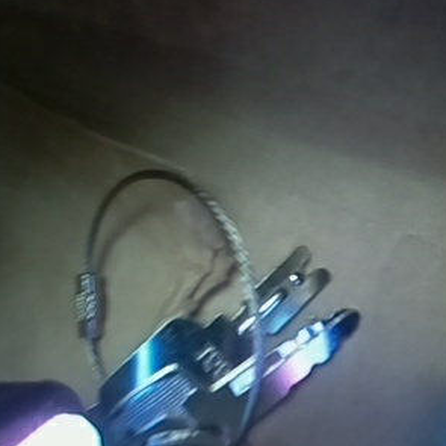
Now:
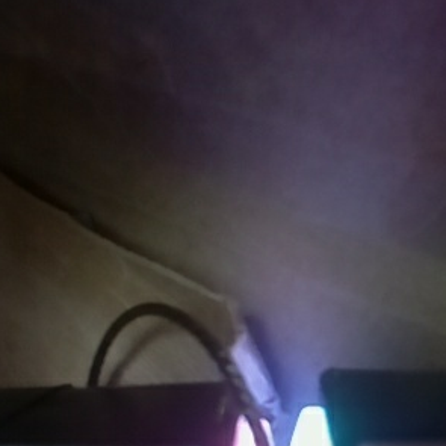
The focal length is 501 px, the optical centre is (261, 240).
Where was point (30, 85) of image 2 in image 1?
[47, 34]
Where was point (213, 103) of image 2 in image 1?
[181, 44]
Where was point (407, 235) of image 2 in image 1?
[318, 137]
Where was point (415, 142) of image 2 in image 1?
[319, 68]
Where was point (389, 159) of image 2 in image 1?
[303, 81]
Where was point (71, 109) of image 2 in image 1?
[77, 52]
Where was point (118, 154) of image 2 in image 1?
[112, 84]
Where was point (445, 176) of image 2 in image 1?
[341, 92]
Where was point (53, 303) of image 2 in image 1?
[63, 193]
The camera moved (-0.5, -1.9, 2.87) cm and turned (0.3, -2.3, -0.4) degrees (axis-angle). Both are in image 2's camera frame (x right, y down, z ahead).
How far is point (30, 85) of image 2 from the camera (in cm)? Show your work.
Match in image 1: (47, 34)
Lens distortion: too large to triangulate
Estimated depth ≈ 7.6 cm
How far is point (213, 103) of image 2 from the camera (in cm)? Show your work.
Match in image 1: (181, 44)
Lens distortion: small
Without the rotation = (181, 44) rotated by (-0.3, 2.3, 0.4) degrees = (203, 48)
Disparity in y = 48 − 103 = -55 px
Pixels from centre = 48 − 240 = -192 px
Depth = (focal length × move down − pixels from centre × move ahead) ÷ disparity = (501 × (-1.9) − (-192) × 2.87) ÷ (-55) = (-951.9 − (-551.04)) ÷ (-55) = -400.86 ÷ (-55) = 7.3 cm
